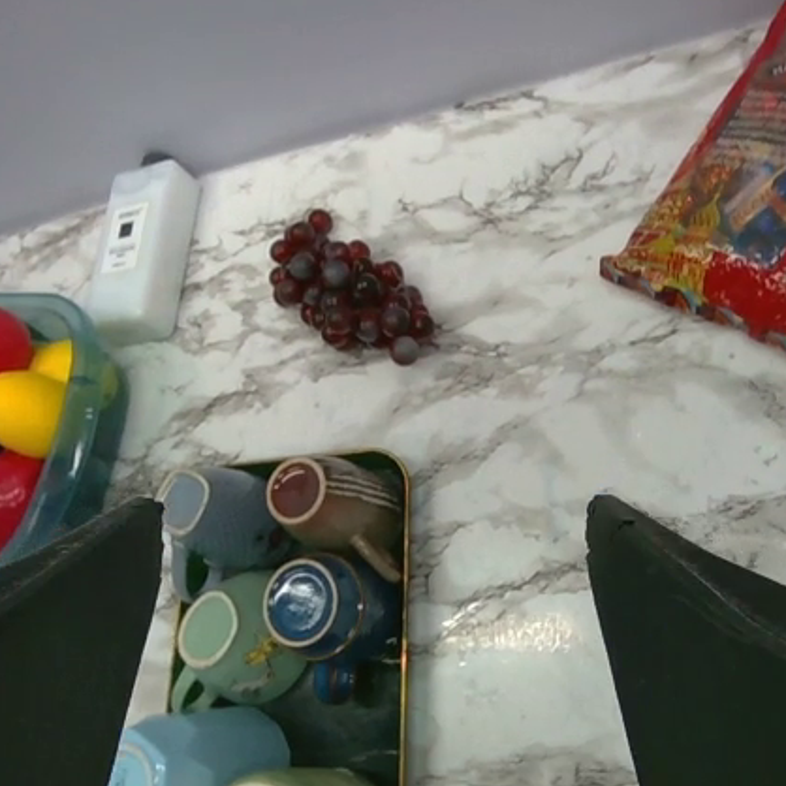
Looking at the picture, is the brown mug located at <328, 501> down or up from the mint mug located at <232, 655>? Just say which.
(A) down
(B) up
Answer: B
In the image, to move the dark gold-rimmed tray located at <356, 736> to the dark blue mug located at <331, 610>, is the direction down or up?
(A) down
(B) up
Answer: B
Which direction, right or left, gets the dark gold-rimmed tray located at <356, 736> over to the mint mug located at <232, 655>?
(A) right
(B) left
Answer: B
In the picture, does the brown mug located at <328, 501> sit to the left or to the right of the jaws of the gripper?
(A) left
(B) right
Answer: A
